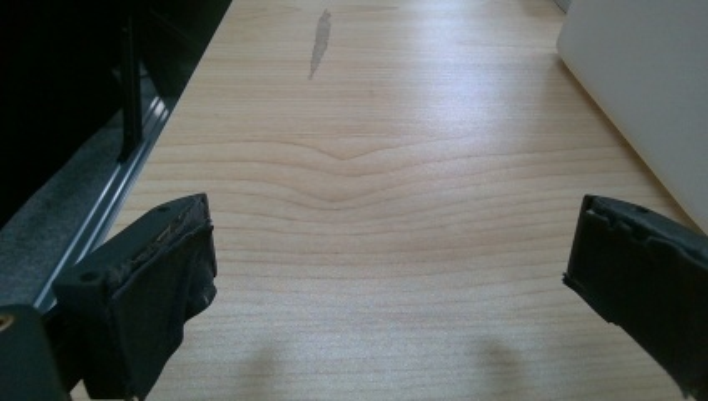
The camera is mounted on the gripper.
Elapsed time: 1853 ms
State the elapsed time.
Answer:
1853 ms
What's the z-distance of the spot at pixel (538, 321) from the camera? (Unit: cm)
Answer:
The distance between the lens and the spot at pixel (538, 321) is 11.8 cm.
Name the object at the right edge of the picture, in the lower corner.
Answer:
A black gripper finger
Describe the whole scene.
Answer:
Two dark gripper fingers reach in from the lower left and lower right over a light wooden surface with visible grain. A grey mark sits near the top of the surface, and a pale, smooth object stands at the upper right. To the left, past the edge of the wood, there is a dark area with a metal rail and grey flooring.
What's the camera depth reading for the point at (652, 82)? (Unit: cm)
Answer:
Relative to the camera, the point at (652, 82) sits at a depth of 15.5 cm.
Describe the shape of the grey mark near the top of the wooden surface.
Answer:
Long, thin and tapered
